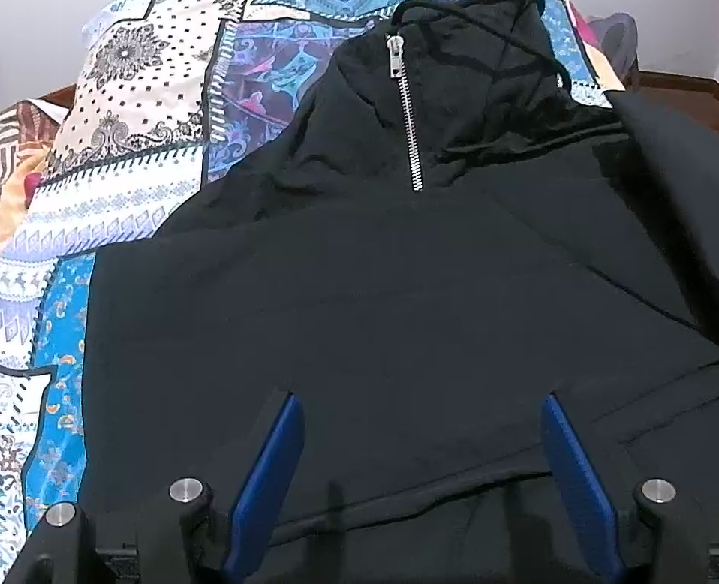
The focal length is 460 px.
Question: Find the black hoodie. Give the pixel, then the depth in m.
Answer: (422,280), 0.260 metres

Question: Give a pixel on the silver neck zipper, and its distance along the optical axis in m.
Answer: (405,107), 0.286 metres

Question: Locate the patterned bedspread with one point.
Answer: (137,160)

